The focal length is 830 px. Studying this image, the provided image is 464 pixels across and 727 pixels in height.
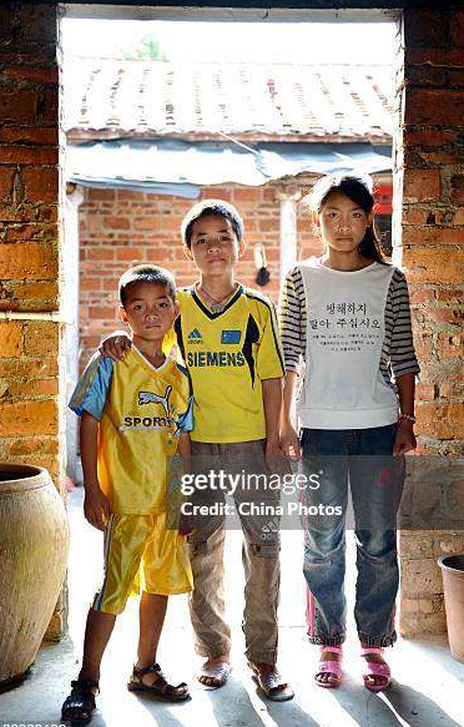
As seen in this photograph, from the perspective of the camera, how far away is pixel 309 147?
23.7 ft

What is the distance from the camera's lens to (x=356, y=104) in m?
8.32

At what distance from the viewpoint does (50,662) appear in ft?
10.5

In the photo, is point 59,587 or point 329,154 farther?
point 329,154

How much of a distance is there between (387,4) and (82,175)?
3.59 metres

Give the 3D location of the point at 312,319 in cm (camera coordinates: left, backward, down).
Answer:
(-29, -300, -16)

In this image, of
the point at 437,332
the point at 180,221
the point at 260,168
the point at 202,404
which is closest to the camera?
the point at 202,404

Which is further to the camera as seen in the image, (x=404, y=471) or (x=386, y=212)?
(x=386, y=212)

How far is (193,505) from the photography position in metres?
2.84

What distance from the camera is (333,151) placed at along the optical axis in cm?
712

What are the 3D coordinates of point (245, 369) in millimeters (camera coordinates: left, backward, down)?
(-46, -2892, 22)

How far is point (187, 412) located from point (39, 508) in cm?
64

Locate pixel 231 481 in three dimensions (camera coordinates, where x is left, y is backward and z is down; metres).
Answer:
(0.00, -2.85, 0.41)

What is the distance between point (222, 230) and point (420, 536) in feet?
5.13

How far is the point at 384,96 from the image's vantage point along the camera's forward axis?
8773mm

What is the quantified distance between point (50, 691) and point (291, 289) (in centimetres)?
168

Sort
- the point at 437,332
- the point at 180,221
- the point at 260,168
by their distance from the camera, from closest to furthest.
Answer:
1. the point at 437,332
2. the point at 260,168
3. the point at 180,221

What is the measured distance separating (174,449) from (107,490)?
0.86 feet

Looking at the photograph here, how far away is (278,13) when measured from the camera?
339 centimetres

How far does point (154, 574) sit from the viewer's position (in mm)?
2800

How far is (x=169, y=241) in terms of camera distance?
8.47m

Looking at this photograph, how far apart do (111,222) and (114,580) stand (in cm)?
619

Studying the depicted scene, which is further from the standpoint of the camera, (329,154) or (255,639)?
(329,154)
